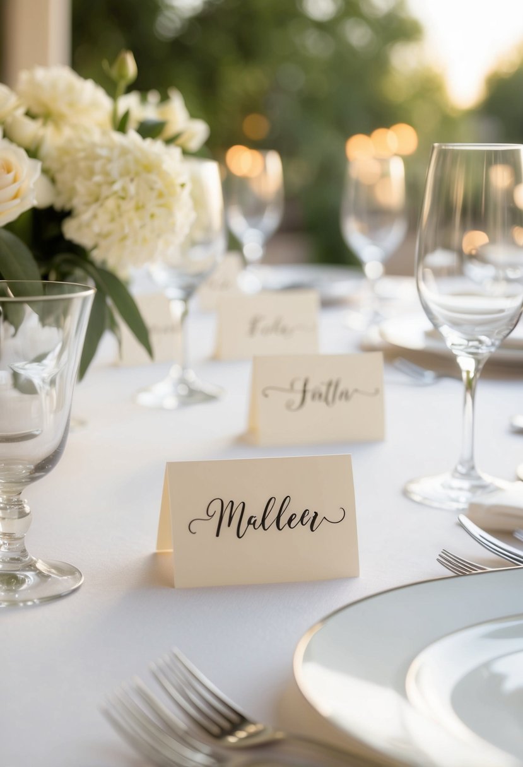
The direct distance between the silver fork at 224,711 and the clear glass goblet at 185,284 works out to 50.7 centimeters.
Pixel 275,466 sits 67.5 centimeters from the camera.
Measured point to point, the dinner fork at 418,371 and the calligraphy name card at 260,521 are 44.0 centimeters apart.
As far as I can tell, the clear glass goblet at 185,284 is 99.5 centimeters from the camera.
